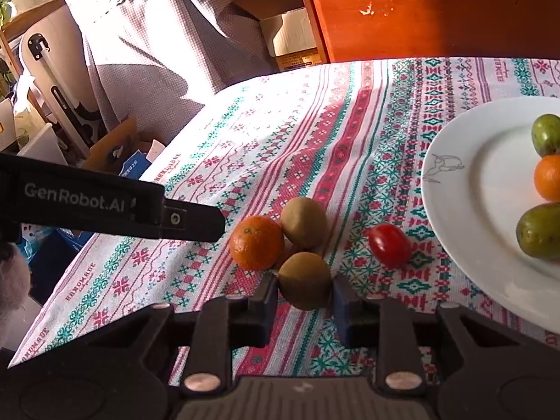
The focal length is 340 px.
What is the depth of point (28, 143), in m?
0.50
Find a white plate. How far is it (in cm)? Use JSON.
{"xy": [468, 187], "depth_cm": 18.7}
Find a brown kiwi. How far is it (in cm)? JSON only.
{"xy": [304, 280], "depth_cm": 13.4}
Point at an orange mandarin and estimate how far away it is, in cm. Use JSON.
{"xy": [256, 243], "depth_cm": 18.7}
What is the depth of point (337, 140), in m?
0.28
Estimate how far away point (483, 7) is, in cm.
26.7
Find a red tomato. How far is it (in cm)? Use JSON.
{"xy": [389, 244], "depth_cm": 17.2}
